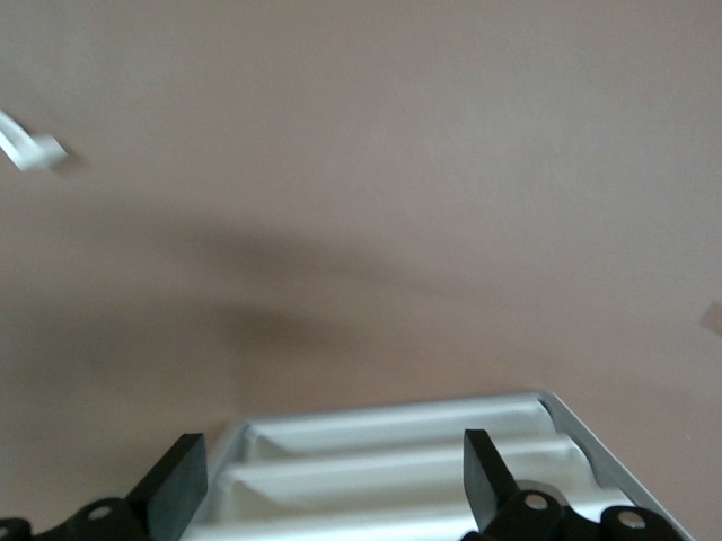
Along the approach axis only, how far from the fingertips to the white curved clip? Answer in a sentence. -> Along the tool axis, the white curved clip sits beyond the tool tip by 18.0 centimetres.
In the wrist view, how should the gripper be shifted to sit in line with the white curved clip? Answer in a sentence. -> The horizontal and vertical correction to target the white curved clip is 24.7 centimetres to the left and 14.2 centimetres up.
